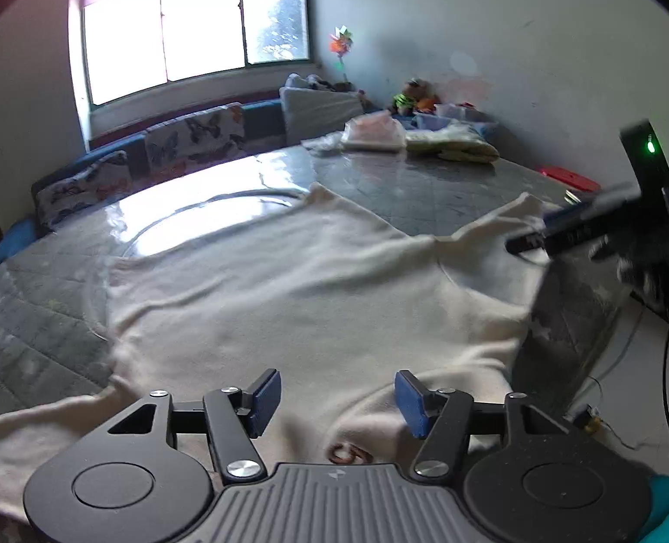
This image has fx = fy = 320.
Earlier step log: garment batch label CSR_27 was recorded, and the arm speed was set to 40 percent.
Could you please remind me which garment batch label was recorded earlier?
CSR_27
So how far away from us is the spot at pixel (217, 198) in this picture? Tell me briefly.
Around 463 mm.
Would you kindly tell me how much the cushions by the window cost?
I'm afraid the photo can't show what the cushions cost.
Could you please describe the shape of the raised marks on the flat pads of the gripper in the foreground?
The raised marks on the pads are round.
I need to know: is the glossy grey table located at (445, 184) nearer the camera than the spot at pixel (333, 405) is?
no
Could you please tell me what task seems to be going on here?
A robot seems to be spreading out or folding a garment on a table.
